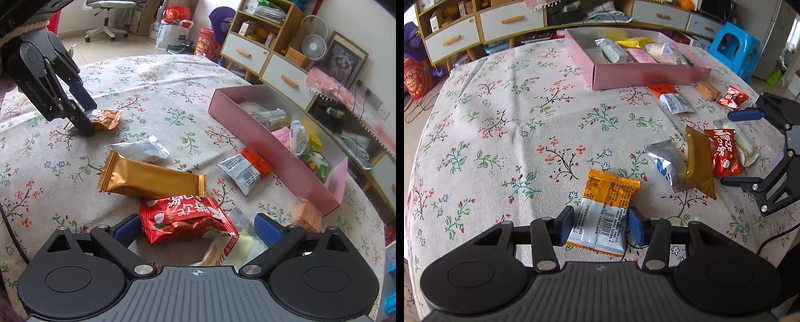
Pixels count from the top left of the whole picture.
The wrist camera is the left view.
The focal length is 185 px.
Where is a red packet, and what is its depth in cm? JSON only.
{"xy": [185, 217], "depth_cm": 13.5}
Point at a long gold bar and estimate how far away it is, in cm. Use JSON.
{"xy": [151, 178], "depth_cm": 16.1}
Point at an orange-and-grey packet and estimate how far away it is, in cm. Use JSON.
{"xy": [244, 168], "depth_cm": 22.4}
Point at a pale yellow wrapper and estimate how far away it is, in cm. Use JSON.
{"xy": [237, 245], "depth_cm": 15.3}
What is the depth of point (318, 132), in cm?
33.5
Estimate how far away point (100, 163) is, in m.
0.18
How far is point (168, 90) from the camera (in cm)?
31.4
